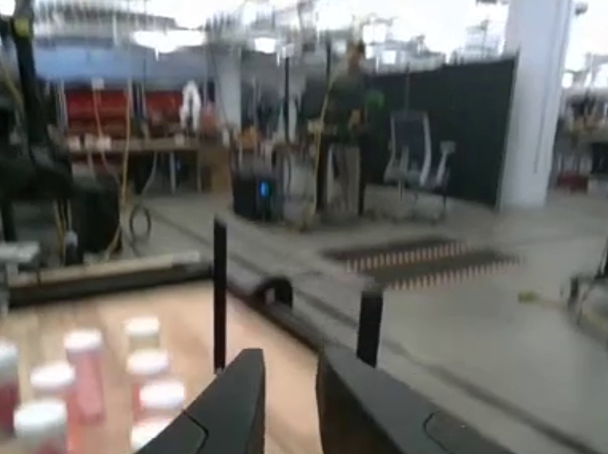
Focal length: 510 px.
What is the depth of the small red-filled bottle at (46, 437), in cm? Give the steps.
True size ≈ 2.4 cm
Endpoints: (18, 437), (66, 437)
Size in pixels = 66 - 18 = 48 px
Distance from the camera = focal length × true size / size in pixels = 510 × 2.4 / 48 = 25.5 cm
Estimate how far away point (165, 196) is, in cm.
474.7
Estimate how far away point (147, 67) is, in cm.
425.5
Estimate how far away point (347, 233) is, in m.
4.094
